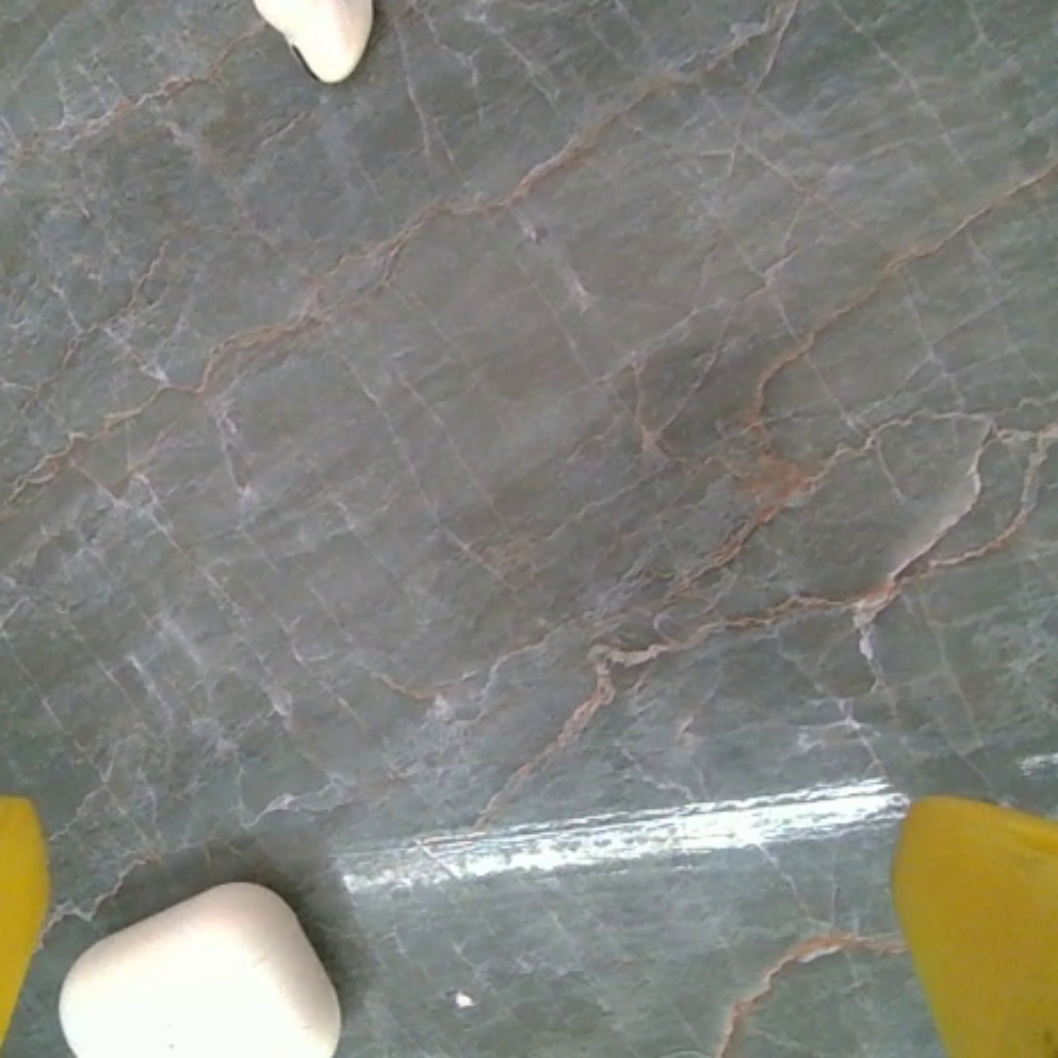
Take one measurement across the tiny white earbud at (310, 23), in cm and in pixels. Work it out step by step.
True size ≈ 1.9 cm
Edge pixels: (270, 23), (372, 23)
Size in the image = 372 − 270 = 102 px
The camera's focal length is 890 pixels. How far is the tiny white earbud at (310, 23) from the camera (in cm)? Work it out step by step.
Distance from the camera = focal length × true size ÷ size in the image = 890 × 1.9 ÷ 102 = 16.6 cm
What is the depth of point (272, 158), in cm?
17.7
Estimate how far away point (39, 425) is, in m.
0.20
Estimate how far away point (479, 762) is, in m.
0.18
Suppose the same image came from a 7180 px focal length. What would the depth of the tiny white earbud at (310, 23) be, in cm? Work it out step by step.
Distance from the camera = focal length × true size ÷ size in the image = 7180 × 1.9 ÷ 102 = 133.7 cm
